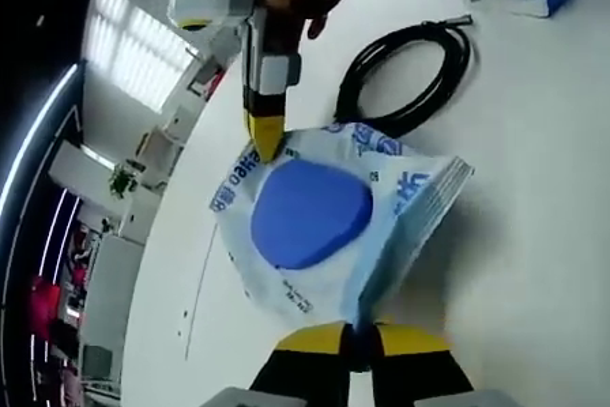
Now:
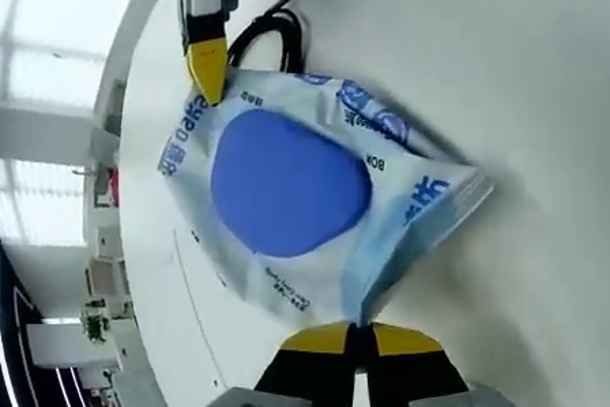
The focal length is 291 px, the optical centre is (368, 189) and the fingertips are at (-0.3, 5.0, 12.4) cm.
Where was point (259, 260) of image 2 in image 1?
[279, 274]
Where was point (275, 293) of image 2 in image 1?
[286, 299]
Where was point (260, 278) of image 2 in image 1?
[278, 289]
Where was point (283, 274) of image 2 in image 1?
[297, 284]
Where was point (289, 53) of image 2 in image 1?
[443, 78]
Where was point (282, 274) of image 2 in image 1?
[296, 284]
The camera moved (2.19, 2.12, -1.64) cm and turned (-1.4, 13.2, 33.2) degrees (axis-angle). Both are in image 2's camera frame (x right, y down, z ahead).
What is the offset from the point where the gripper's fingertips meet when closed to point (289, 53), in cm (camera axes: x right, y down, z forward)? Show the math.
Same point in image 1: (443, 78)
Lens distortion: too large to triangulate
Depth ≈ 21.5 cm
Right of the camera ≈ -6.5 cm
Down from the camera ≈ -11.2 cm
From the fingertips = (right, down, depth) - fingertips = (-6.5, -11.2, 21.5) - (-0.3, 5.0, 12.4) = (-6.2, -16.2, 9.1) cm
Between the fingers? no
